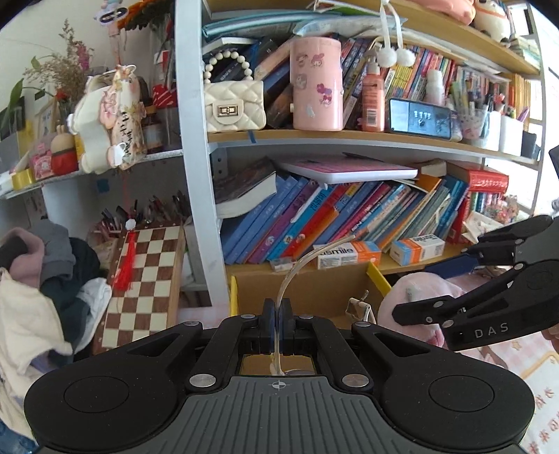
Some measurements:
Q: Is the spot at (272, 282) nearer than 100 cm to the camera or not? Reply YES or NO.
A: YES
